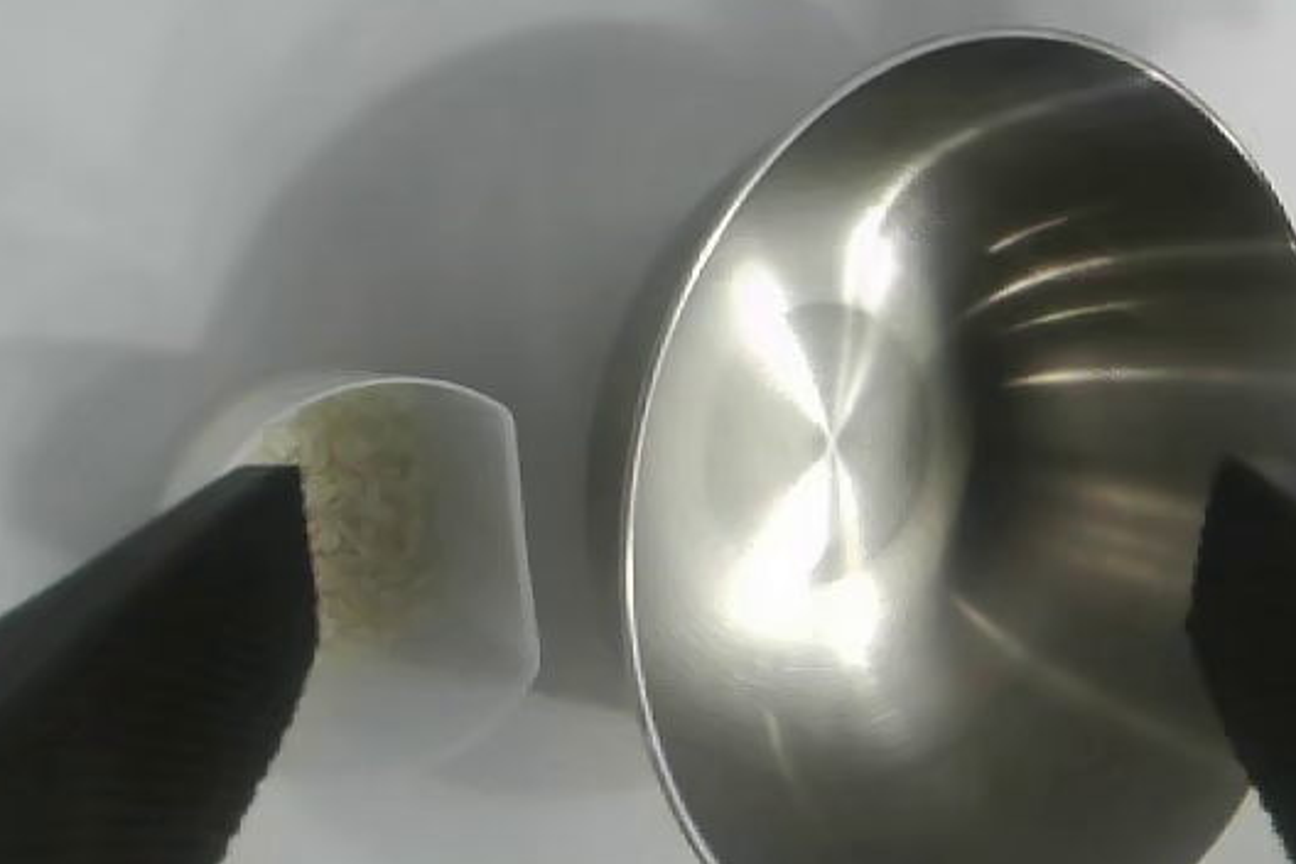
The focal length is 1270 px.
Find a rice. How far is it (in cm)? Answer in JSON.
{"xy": [352, 443], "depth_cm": 29.8}
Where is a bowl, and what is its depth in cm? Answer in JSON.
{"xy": [968, 339], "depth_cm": 37.2}
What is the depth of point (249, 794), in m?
0.111
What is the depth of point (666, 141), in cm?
35.9
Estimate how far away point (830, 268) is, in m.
0.362
